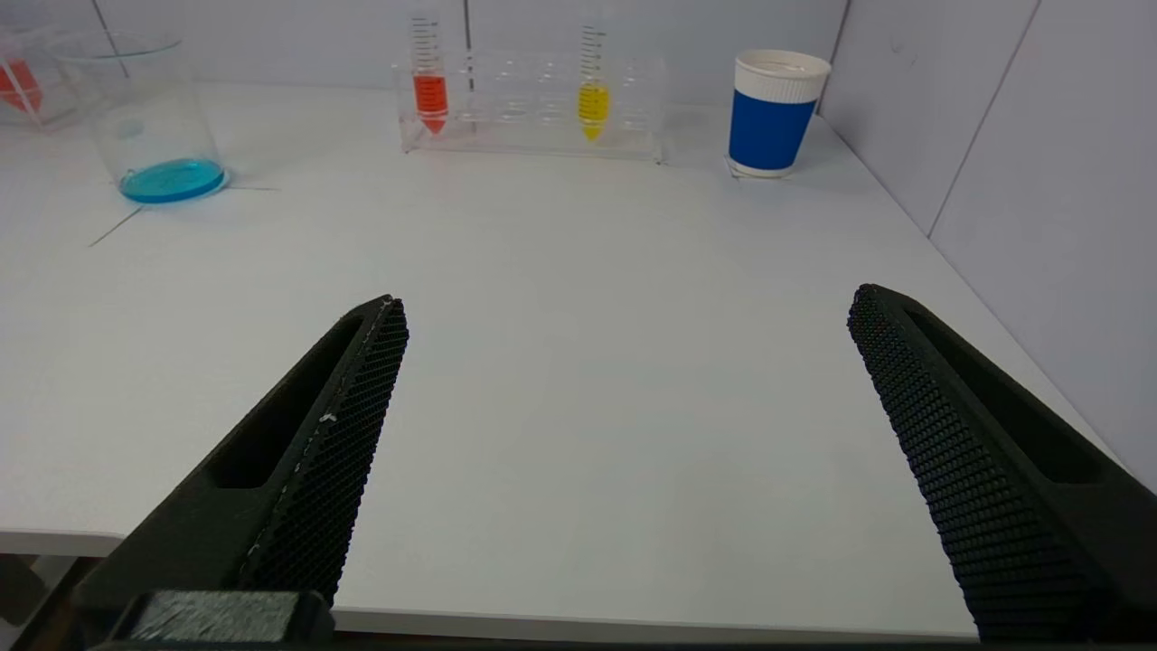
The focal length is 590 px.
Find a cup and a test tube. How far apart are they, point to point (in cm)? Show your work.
Cup: pixel (781, 75), depth ≈ 45.5 cm
Test tube: pixel (427, 109), depth ≈ 51.9 cm
Offset across the image ≈ 29.1 cm
Depth offset = 51.9 − 45.5 = 6.4 cm
Distance = √(offset across the image² + depth offset²) = √(29.1² + 6.4²) = 29.8 cm
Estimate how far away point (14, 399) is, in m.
0.281
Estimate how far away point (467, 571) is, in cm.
22.2
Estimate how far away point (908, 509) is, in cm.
25.1
